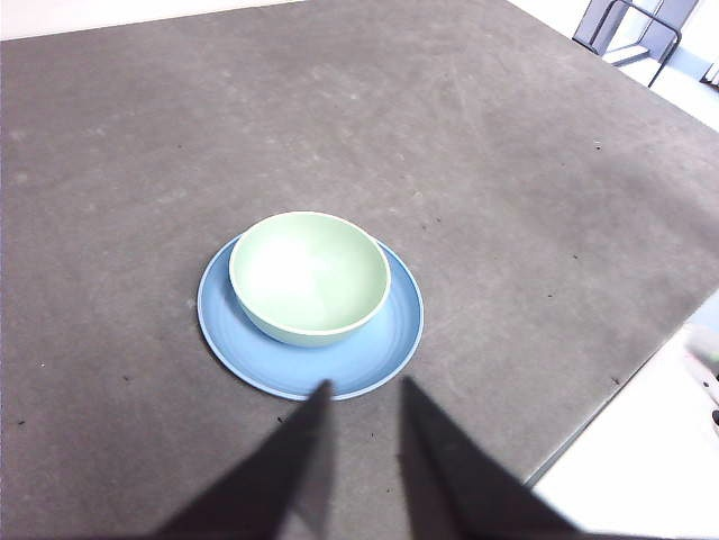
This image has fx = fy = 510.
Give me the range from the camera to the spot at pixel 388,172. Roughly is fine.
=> Close to 63 centimeters.
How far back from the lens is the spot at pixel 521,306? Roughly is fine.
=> That's 53 centimeters.
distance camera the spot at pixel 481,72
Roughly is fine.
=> The camera is 85 centimeters from the spot at pixel 481,72.
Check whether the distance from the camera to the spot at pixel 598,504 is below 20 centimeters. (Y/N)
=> N
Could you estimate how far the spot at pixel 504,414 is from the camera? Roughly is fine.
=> 44 centimeters.
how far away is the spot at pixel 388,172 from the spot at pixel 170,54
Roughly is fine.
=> Around 36 centimeters, point to point.
